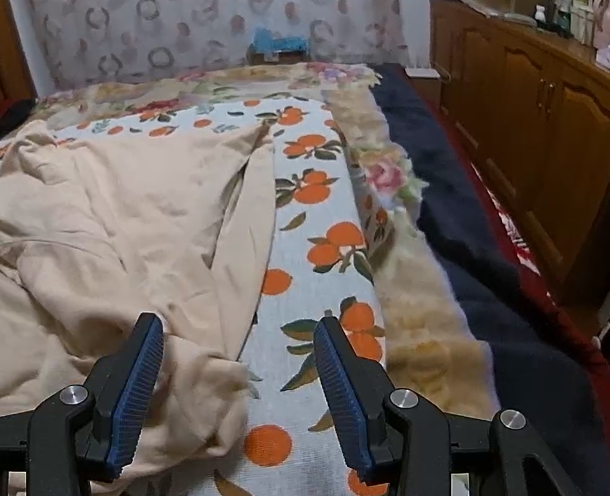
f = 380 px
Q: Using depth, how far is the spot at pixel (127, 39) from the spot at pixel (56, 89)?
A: 2.0ft
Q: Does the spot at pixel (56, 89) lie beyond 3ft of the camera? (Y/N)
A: Y
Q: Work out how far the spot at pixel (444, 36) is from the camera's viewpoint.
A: 5.8ft, roughly.
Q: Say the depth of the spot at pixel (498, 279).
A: I'd estimate 1.8ft.
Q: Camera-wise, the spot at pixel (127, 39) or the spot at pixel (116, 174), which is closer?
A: I'd say the spot at pixel (116, 174).
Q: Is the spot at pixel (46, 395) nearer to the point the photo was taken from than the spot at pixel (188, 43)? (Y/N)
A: Y
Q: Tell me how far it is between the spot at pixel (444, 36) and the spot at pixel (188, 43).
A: It comes to 4.7ft.
